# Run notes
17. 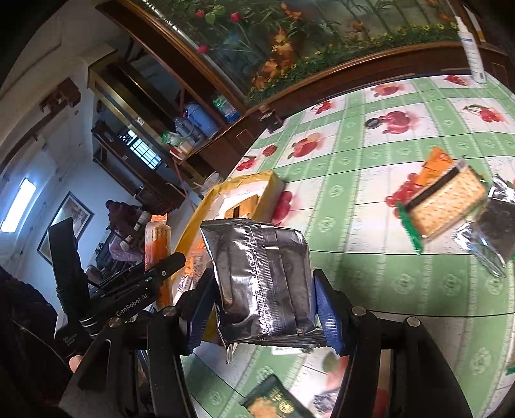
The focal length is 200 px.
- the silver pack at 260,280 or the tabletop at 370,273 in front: the silver pack
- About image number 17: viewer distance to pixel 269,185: 12.5 inches
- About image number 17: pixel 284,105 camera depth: 46.1 inches
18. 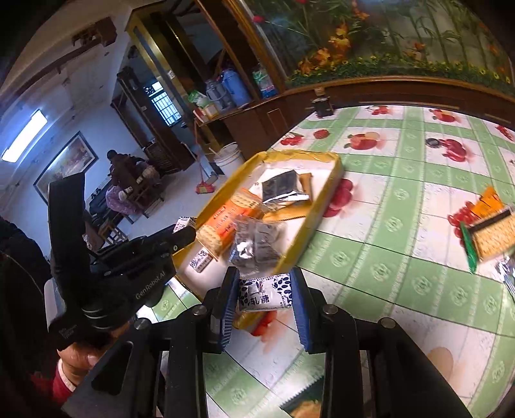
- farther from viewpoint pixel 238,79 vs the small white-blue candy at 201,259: pixel 238,79
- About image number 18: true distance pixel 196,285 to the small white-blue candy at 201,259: 1.7 inches
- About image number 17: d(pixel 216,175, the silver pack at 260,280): 81.4 inches
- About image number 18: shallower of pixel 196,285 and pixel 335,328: pixel 335,328
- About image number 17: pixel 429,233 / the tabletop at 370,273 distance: 2.8 inches
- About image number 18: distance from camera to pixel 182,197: 102.3 inches
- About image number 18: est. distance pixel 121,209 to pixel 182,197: 48.3 inches
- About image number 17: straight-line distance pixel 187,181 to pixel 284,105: 62.8 inches
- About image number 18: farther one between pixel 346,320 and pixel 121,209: pixel 121,209
